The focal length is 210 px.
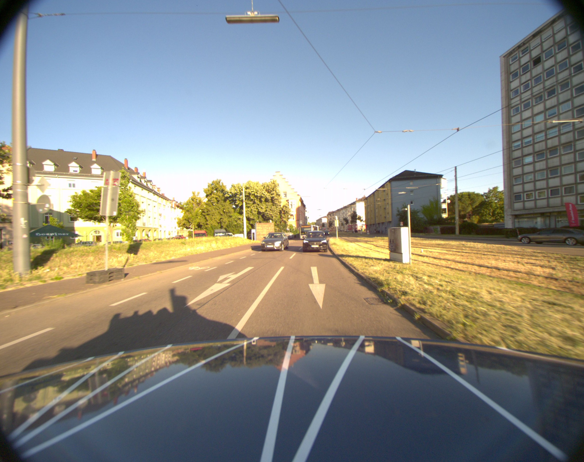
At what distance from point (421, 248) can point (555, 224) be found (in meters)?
30.6

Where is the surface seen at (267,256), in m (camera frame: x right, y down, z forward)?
(-1.80, 1.62, 14.25)

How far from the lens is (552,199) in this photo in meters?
30.3

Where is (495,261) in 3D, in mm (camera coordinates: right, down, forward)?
(10408, 1435, 10551)

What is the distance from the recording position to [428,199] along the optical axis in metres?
55.9

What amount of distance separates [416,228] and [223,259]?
5124cm

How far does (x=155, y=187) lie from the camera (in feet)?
195

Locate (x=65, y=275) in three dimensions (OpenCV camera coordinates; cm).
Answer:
(-820, 150, 738)

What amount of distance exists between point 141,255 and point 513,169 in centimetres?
5309

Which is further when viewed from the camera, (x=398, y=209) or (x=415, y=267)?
(x=398, y=209)

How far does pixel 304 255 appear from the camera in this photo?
50.2ft

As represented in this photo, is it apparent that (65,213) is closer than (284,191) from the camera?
Yes

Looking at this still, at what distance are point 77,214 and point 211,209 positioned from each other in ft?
89.0

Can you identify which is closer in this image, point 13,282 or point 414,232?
point 13,282

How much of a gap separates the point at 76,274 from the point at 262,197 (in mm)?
44552

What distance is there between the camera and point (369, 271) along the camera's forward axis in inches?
314

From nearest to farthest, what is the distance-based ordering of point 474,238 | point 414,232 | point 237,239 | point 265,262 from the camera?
point 265,262 → point 237,239 → point 474,238 → point 414,232

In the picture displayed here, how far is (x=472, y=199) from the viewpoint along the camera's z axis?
175ft

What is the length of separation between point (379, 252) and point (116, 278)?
15.6 meters

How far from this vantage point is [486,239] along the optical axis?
27248 millimetres

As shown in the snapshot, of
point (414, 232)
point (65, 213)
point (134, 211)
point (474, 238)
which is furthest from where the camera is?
point (414, 232)

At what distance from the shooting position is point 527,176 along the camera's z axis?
3330cm

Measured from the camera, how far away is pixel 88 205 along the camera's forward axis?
2147 cm
